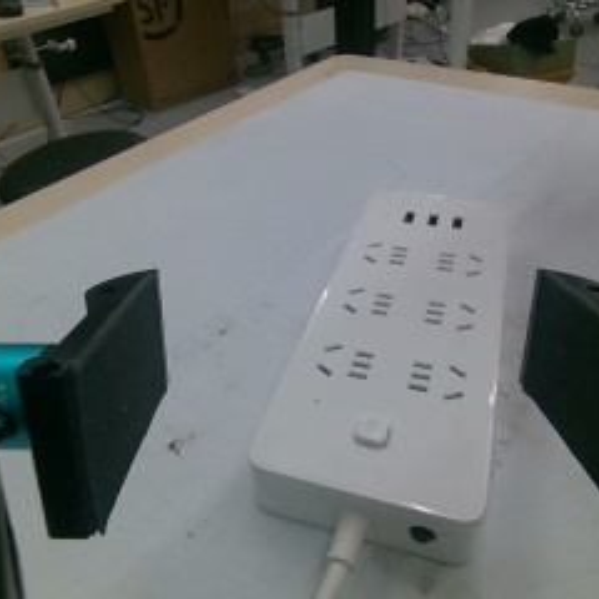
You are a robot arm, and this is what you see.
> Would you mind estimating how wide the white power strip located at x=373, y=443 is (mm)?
Around 85 millimetres, I'd say.
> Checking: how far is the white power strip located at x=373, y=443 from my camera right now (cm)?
Approximately 20.0 centimetres.
